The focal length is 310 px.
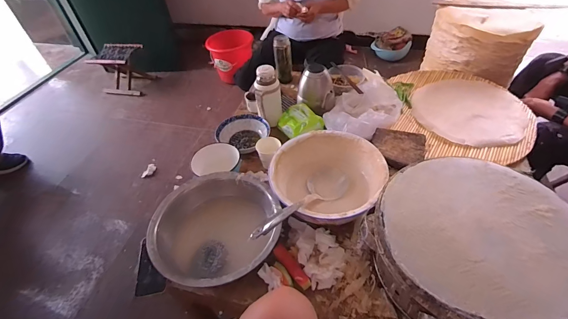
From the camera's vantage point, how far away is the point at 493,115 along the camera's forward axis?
36.31 inches

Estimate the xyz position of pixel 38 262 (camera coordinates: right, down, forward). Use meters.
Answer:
(-0.956, 0.401, 1.232)

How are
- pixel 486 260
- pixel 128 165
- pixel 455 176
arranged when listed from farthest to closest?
pixel 128 165 → pixel 455 176 → pixel 486 260

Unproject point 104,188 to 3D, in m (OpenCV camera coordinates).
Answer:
(-0.820, 0.133, 1.439)

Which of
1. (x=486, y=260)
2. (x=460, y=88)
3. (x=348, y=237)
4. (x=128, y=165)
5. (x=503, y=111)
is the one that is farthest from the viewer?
(x=128, y=165)

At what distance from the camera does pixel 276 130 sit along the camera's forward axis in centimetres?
100.2

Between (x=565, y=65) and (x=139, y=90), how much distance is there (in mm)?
2156

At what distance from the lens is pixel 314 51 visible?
1.463 metres

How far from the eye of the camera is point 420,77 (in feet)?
3.615

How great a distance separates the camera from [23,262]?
4.015ft

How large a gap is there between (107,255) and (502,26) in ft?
5.325

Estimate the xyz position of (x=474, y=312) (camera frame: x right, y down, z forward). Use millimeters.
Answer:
(290, 233, 468)

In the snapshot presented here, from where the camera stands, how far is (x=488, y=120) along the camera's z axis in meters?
0.913

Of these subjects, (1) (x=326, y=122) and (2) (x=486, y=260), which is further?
(1) (x=326, y=122)

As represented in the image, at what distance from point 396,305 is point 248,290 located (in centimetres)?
30.5

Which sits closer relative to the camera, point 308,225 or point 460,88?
point 308,225

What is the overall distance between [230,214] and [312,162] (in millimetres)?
253

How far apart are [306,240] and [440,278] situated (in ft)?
0.912

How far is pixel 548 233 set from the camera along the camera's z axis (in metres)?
0.534

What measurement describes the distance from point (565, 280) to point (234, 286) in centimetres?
58.8

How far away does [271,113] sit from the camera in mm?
963

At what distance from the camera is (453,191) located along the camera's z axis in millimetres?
610
